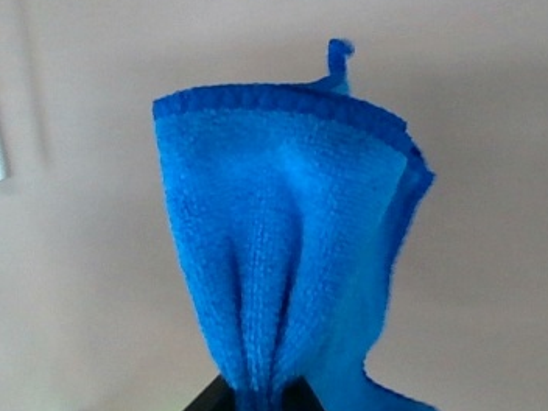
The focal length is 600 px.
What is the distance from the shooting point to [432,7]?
0.397 metres

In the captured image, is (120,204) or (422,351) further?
(120,204)

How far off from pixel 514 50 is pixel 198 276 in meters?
0.300

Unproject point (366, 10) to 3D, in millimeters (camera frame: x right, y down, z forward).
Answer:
(67, -141, 426)

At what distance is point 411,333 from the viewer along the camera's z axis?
48.9 cm

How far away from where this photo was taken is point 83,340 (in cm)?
79.8

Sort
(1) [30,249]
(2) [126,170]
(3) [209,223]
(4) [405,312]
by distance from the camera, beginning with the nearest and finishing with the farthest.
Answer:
(3) [209,223] < (4) [405,312] < (2) [126,170] < (1) [30,249]

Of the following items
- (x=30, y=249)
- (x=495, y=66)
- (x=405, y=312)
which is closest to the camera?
(x=495, y=66)

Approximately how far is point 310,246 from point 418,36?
301mm

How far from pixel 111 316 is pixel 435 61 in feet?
1.663

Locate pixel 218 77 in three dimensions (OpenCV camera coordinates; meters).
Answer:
(-0.048, -0.112, 0.523)

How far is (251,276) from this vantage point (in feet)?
0.506

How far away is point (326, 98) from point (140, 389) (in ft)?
2.185

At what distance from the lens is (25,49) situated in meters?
0.686

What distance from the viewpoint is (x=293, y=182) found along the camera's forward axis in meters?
0.156

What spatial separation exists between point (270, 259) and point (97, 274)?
24.38 inches

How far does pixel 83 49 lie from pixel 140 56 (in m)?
0.087

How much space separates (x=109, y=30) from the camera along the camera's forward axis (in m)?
0.589

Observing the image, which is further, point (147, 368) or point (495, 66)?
point (147, 368)

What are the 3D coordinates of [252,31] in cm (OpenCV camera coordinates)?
(-1.7, -14.2, 48.8)

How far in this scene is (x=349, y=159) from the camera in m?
0.152

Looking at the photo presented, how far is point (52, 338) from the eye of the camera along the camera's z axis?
0.850 meters

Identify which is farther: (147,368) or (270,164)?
(147,368)
